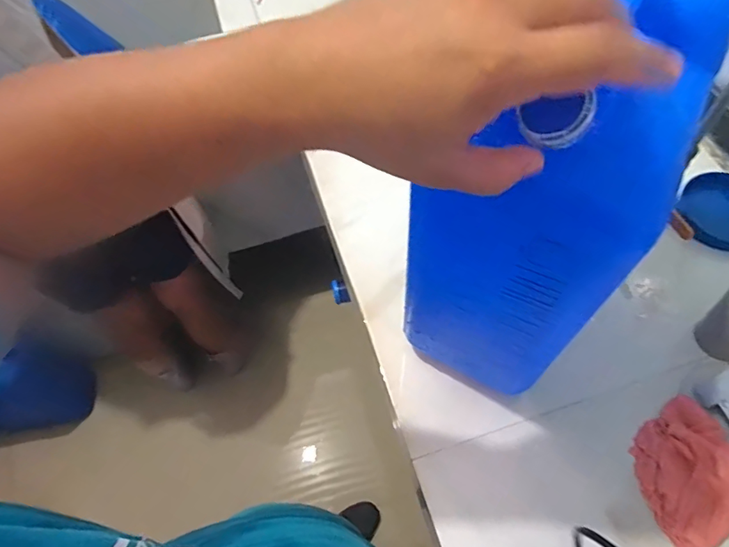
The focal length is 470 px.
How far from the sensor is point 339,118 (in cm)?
21.6

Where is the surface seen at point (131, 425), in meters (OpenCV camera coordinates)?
(-0.698, 0.458, 1.409)

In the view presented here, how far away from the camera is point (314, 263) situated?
4.566ft

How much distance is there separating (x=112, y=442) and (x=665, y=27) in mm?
1568

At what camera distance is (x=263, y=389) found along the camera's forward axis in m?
1.475

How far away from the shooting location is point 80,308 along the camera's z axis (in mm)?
1028

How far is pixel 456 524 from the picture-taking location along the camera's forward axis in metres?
0.510

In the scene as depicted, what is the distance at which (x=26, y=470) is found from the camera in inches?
51.74

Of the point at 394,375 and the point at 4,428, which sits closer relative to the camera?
the point at 394,375

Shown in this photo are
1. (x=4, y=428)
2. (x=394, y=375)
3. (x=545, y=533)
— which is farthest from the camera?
(x=4, y=428)

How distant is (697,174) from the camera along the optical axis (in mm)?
681

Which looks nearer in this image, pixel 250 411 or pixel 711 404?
pixel 711 404

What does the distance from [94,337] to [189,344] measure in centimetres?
29.6

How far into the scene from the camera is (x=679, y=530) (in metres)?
0.482

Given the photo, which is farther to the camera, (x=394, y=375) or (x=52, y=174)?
(x=394, y=375)

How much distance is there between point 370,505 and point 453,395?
2.841 ft

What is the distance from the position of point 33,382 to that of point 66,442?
0.686 ft

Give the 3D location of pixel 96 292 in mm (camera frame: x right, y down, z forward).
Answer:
(-577, 44, 1023)

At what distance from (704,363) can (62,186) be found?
683mm

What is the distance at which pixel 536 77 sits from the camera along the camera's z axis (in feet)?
0.615

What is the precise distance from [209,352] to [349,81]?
1.250m

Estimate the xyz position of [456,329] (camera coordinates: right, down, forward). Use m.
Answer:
(0.092, 0.057, 0.477)

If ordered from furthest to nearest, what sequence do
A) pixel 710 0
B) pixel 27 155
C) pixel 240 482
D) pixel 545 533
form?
pixel 240 482 → pixel 545 533 → pixel 710 0 → pixel 27 155
